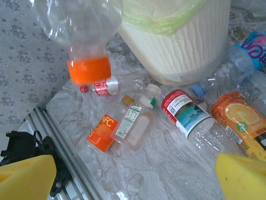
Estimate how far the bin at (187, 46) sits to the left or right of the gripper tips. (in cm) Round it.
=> Right 10 cm
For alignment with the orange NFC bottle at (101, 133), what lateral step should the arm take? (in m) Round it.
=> Left 0.07 m
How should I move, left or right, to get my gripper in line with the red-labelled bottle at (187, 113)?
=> Right
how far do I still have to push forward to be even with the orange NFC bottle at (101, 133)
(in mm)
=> 242 mm
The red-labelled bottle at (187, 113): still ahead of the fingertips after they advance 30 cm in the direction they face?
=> Nope
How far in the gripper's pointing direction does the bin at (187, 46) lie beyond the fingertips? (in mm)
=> 241 mm
